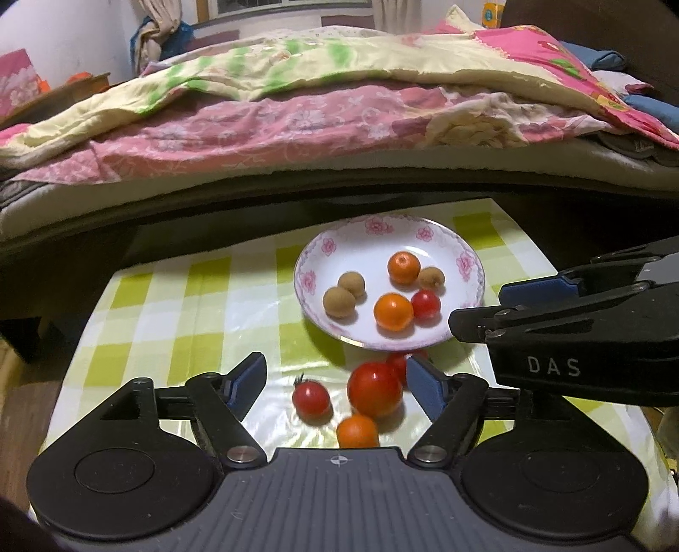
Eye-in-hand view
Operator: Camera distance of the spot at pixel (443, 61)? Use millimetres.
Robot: 352 millimetres.
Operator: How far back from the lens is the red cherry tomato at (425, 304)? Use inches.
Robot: 10.5 inches.
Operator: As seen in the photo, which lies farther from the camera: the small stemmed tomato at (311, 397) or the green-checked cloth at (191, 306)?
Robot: The green-checked cloth.
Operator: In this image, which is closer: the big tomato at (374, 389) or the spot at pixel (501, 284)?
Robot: The big tomato at (374, 389).
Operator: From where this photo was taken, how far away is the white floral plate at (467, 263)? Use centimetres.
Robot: 29.8 centimetres.
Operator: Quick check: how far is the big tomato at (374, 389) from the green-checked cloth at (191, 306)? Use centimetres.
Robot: 21.9 centimetres.
